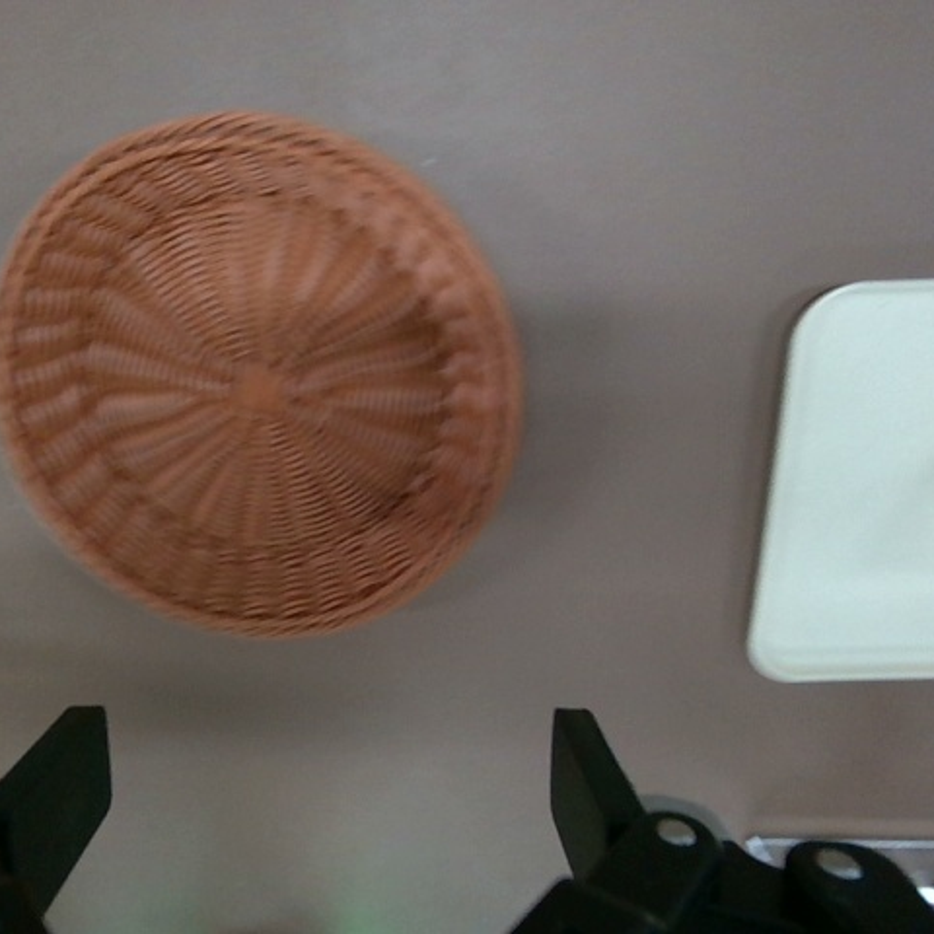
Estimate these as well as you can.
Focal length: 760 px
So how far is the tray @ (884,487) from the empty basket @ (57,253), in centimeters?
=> About 51.0 cm
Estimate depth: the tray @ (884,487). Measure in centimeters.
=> About 47.3 cm
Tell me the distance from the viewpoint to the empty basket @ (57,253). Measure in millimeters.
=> About 400 mm
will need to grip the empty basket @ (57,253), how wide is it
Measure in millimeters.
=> About 287 mm
